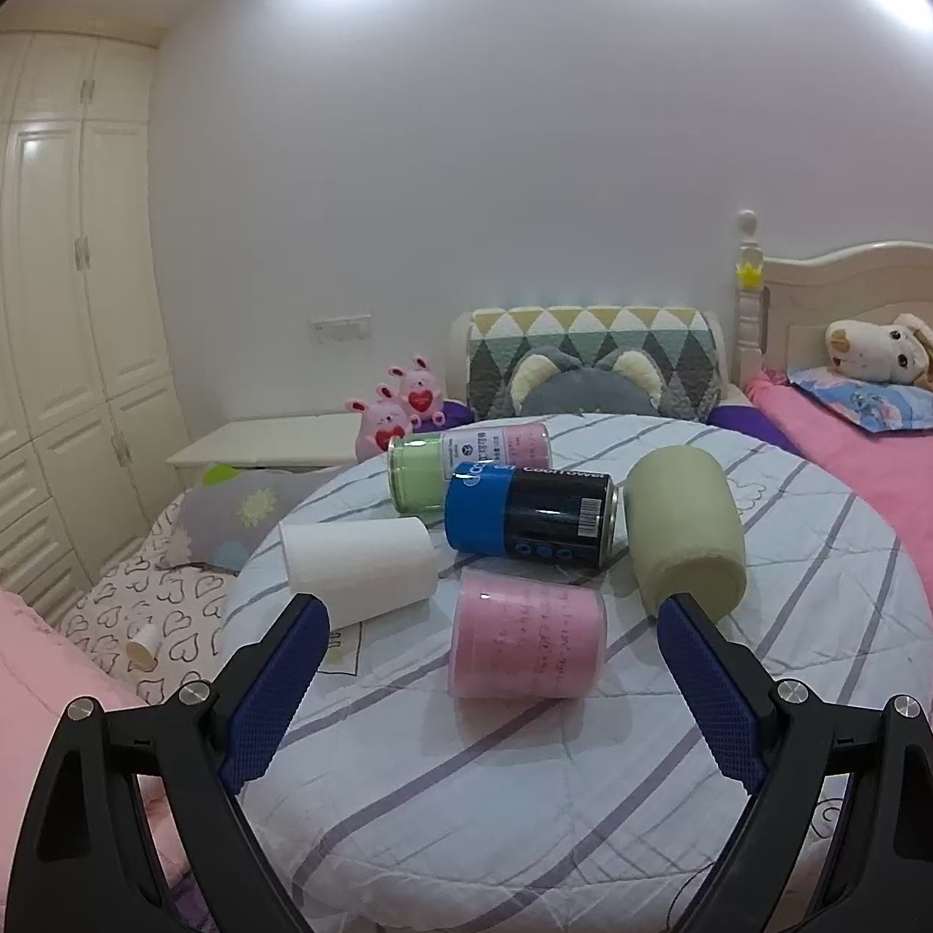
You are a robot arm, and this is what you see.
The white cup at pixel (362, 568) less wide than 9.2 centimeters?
yes

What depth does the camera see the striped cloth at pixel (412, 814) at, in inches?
The striped cloth at pixel (412, 814) sits about 5.9 inches away.

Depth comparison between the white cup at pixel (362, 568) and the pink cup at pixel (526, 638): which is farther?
The white cup.

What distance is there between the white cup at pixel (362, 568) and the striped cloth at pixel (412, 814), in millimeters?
I'd say 135 millimeters.

